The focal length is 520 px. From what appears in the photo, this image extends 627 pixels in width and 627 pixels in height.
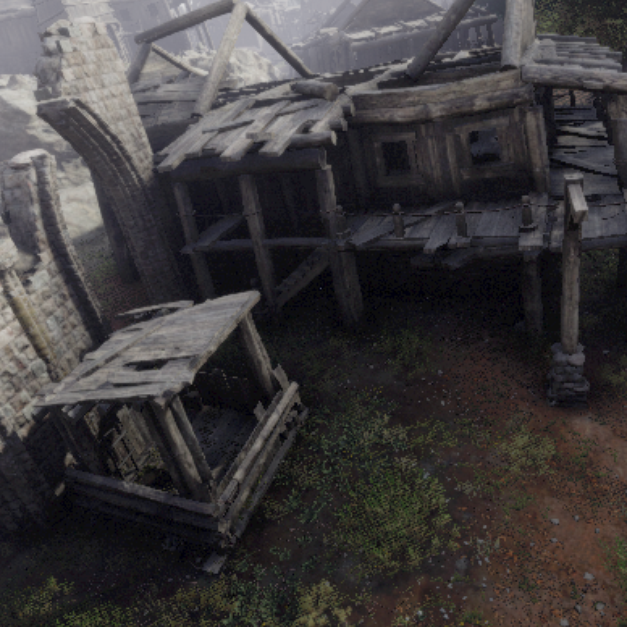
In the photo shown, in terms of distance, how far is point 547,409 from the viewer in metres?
10.5

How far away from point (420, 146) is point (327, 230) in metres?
3.44

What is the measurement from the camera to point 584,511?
849 cm

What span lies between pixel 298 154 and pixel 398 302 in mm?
5321

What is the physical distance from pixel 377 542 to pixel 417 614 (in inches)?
54.0

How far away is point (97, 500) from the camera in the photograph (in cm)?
1044

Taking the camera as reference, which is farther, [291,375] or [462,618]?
[291,375]

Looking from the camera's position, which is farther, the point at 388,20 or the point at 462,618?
the point at 388,20

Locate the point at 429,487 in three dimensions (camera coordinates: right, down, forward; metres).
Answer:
(2.18, 3.22, 9.53)

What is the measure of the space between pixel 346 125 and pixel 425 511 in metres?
9.06

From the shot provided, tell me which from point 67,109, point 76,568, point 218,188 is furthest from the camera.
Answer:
point 218,188

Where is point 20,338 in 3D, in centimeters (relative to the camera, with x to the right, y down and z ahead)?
(-560, 47, 1047)

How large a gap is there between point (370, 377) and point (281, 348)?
9.78 ft

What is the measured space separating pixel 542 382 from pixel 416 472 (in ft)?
12.5

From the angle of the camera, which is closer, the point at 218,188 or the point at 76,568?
the point at 76,568

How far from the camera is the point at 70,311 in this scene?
39.3ft

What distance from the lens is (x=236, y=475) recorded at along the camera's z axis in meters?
9.41

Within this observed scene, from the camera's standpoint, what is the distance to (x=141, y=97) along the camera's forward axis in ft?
58.2

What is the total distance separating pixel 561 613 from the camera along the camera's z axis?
283 inches

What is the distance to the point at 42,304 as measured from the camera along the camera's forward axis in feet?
36.8

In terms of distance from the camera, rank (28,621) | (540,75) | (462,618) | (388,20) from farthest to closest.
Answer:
(388,20)
(540,75)
(28,621)
(462,618)

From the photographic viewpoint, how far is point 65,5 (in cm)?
3507

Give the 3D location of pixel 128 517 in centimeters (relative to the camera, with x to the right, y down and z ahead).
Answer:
(-338, 377, 994)
